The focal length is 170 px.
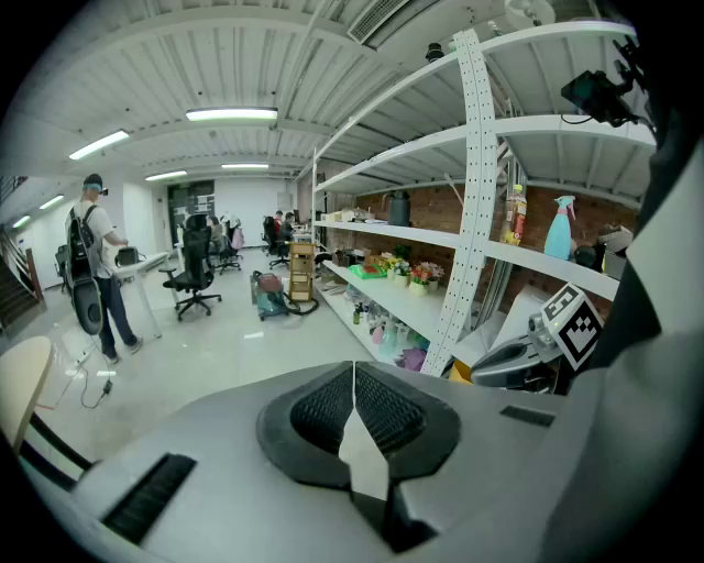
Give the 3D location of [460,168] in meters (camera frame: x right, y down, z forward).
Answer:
(0.669, -0.703, 0.818)

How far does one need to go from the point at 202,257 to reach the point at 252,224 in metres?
4.746

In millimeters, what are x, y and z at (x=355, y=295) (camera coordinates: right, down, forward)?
(34, 155, 1853)

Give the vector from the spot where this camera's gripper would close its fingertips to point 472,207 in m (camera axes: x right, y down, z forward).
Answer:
(0.406, -0.311, 0.369)

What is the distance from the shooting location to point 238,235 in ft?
9.889

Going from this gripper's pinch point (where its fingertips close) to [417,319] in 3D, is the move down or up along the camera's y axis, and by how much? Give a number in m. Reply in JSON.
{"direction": "down", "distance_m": 0.144}

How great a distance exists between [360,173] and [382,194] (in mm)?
701

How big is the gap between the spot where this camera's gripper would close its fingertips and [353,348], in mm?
1429

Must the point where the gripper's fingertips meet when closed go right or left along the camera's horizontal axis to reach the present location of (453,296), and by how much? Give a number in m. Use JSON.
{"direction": "right", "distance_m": 0.387}

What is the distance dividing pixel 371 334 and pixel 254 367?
965mm

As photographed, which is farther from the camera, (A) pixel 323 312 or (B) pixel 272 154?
(B) pixel 272 154

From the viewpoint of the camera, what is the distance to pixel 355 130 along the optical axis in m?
1.149

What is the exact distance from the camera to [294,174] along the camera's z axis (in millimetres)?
5224

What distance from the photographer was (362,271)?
133.9 cm

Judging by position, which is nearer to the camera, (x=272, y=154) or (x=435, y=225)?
(x=435, y=225)

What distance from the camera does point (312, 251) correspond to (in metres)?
1.977

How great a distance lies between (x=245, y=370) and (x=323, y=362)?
0.623m

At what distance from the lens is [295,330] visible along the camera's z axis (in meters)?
1.612

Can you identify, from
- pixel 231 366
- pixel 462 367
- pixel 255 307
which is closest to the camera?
pixel 462 367

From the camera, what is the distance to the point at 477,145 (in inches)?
15.63

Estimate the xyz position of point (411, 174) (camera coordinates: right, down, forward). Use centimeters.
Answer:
(45.3, -82.4, 111.6)

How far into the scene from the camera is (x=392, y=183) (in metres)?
1.433

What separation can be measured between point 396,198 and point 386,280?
62.3cm

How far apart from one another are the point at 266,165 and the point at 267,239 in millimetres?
2179

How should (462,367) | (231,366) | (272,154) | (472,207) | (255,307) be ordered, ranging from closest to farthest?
1. (472,207)
2. (462,367)
3. (231,366)
4. (255,307)
5. (272,154)

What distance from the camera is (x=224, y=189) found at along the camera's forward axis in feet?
15.192

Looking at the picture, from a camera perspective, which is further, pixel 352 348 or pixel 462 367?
pixel 352 348
